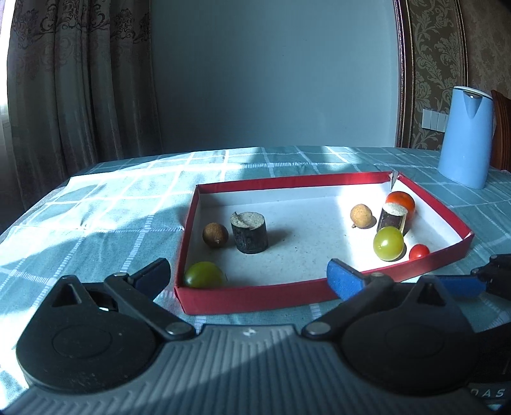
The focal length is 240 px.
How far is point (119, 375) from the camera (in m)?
0.038
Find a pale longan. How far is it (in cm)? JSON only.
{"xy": [361, 216], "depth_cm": 25.5}
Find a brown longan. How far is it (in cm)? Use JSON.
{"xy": [216, 235], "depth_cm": 23.4}
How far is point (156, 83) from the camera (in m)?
1.102
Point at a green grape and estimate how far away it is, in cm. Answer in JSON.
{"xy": [204, 275], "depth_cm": 16.6}
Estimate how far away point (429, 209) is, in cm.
26.3
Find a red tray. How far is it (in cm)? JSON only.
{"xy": [255, 297], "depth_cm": 15.9}
